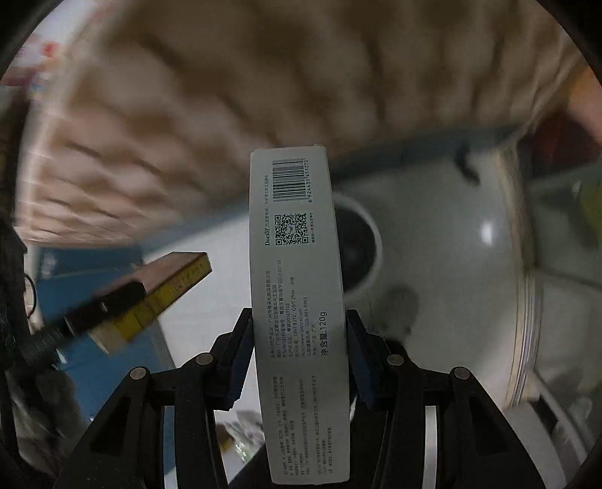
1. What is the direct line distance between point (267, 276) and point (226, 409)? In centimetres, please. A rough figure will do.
7 cm.
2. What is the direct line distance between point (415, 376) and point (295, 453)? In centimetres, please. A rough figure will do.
8 cm.
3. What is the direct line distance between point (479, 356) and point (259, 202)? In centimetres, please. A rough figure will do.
81 cm.
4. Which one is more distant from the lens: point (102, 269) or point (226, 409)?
Point (102, 269).
